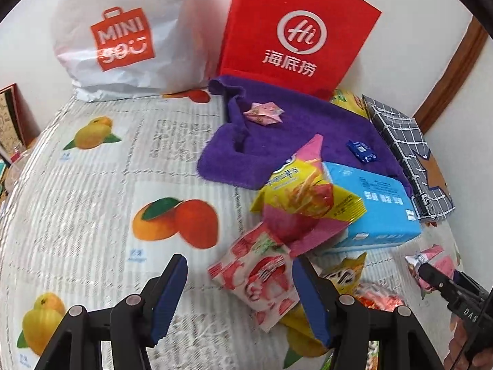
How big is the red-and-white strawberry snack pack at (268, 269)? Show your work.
Physical size ~ 5.6 cm
Endpoints: (239, 299), (289, 249)
Apparent size = sqrt((289 - 239)**2 + (299 - 249)**2) = 71 px
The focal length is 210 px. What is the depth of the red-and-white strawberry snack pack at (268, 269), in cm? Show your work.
Distance = focal length * physical size / apparent size = 210 * 5.6 / 71 = 16.6 cm
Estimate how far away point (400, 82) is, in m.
0.40
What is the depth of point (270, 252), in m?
0.17
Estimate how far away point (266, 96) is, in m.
0.34
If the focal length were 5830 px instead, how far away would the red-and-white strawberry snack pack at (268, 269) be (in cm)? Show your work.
Distance = focal length * physical size / apparent size = 5830 * 5.6 / 71 = 459.8 cm
